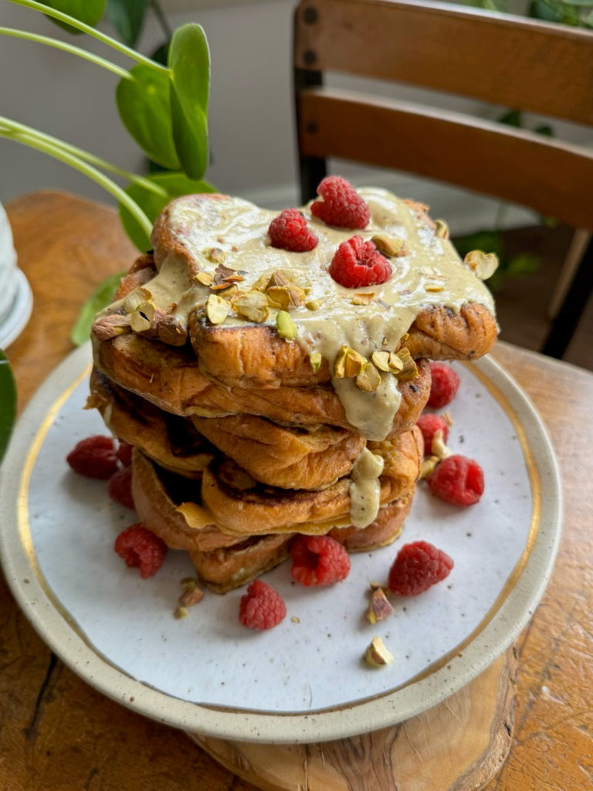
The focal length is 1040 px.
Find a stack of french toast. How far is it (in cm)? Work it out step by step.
Pixel: (282, 375)
Opposite edges: (136, 507), (442, 226)
Size in pixels = sqrt((442 - 136)**2 + (507 - 226)**2) = 415 px
True size ~ 15.0 cm
Depth = focal length * true size / size in pixels = 1040 * 15.0 / 415 = 37.6 cm
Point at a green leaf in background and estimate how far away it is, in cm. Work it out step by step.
Pixel: (191, 97)
Opposite edges: (188, 25), (192, 178)
Size in pixels = sqrt((192 - 188)**2 + (178 - 25)**2) = 153 px
True size ~ 5.9 cm
Depth = focal length * true size / size in pixels = 1040 * 5.9 / 153 = 40.1 cm
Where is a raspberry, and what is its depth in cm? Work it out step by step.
Pixel: (418, 568)
Opposite edges: (388, 585), (446, 553)
Size in pixels = sqrt((446 - 388)**2 + (585 - 553)**2) = 66 px
True size ~ 2.5 cm
Depth = focal length * true size / size in pixels = 1040 * 2.5 / 66 = 39.4 cm
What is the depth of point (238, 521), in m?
0.382
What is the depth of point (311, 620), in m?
0.394
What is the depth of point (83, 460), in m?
0.436
